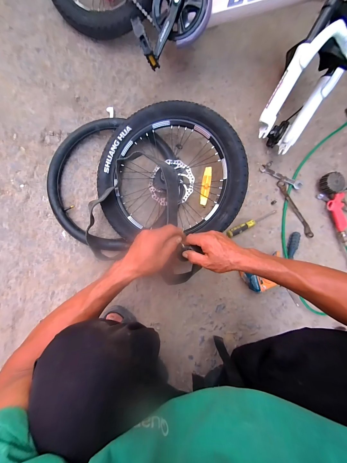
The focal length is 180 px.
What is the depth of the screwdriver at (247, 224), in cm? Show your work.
Edge pixels: (226, 235), (275, 211)
True size parallel to the image plane ≈ 19.0 cm
Apparent size = √((275 - 226)² + (235 - 211)²) = 55 px
Distance = focal length × true size / apparent size = 180 × 19.0 / 55 = 62.2 cm
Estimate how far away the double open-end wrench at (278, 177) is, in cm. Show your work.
Edge pixels: (260, 166), (301, 186)
True size parallel to the image plane ≈ 16.4 cm
Apparent size = √((301 - 260)² + (186 - 166)²) = 46 px
Distance = focal length × true size / apparent size = 180 × 16.4 / 46 = 64.2 cm
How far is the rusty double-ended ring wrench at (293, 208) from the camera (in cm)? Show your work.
Edge pixels: (279, 180), (311, 238)
True size parallel to the image plane ≈ 23.6 cm
Apparent size = √((311 - 279)² + (238 - 180)²) = 66 px
Distance = focal length × true size / apparent size = 180 × 23.6 / 66 = 64.4 cm
